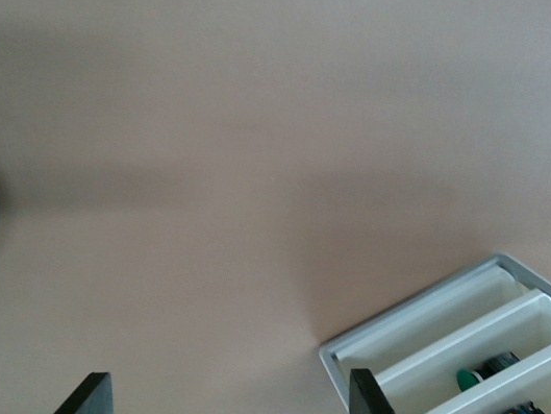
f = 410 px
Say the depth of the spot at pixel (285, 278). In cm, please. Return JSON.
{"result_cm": 47.7}

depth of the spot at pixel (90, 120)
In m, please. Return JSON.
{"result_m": 0.341}

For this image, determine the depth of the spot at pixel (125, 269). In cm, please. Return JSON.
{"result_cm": 41.6}

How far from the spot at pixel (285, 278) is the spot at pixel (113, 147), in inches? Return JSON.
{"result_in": 9.5}

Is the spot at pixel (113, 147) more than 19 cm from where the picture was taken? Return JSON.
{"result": true}

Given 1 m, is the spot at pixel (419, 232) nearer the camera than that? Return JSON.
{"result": true}

